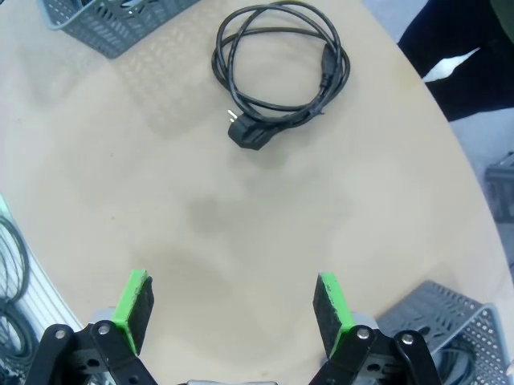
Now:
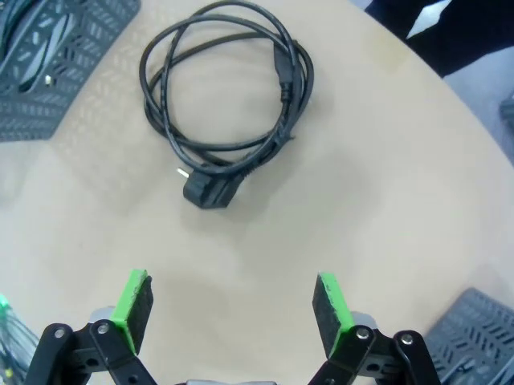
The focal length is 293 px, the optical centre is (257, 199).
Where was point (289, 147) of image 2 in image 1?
[315, 122]
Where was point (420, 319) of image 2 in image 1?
[382, 298]
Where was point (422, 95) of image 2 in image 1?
[422, 115]
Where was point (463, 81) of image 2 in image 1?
[459, 137]
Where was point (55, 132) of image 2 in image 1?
[121, 54]
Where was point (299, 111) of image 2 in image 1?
[332, 97]
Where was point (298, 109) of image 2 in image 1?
[331, 95]
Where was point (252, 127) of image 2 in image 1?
[292, 99]
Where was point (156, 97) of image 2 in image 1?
[224, 53]
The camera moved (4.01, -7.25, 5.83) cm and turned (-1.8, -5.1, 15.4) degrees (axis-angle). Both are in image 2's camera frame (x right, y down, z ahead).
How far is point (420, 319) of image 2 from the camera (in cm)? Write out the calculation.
Match in image 1: (382, 298)
Lens distortion: too large to triangulate
Depth ≈ 27.4 cm
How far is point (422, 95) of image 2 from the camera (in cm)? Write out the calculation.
Match in image 1: (422, 115)
Lens distortion: too large to triangulate
Depth ≈ 24.9 cm
